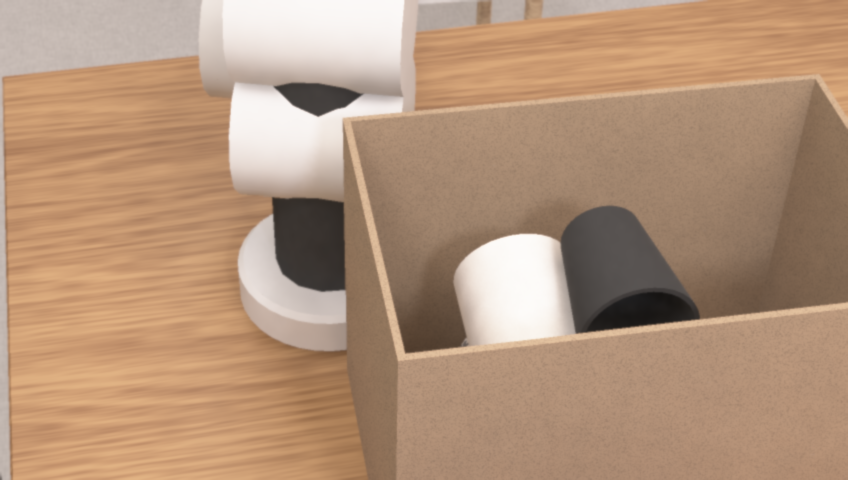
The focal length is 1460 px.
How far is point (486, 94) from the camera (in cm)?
125.8
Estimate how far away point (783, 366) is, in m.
0.780
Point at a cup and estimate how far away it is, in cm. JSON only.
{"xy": [618, 271], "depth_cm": 80.2}
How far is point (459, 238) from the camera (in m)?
0.946
